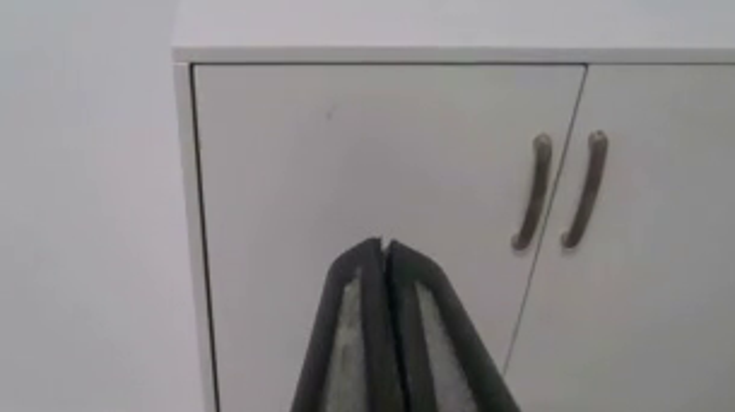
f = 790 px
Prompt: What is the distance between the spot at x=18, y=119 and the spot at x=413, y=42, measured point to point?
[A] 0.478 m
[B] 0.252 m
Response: [A] 0.478 m

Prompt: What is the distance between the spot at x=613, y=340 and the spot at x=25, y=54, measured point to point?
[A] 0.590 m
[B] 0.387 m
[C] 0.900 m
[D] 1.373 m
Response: [A] 0.590 m

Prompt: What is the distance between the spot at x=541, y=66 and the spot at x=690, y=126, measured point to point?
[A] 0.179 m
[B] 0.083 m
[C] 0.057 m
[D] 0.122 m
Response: [D] 0.122 m

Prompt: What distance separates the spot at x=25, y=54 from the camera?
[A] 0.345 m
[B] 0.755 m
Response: [B] 0.755 m

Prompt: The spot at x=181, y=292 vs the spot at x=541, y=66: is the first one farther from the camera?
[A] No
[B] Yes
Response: [B] Yes

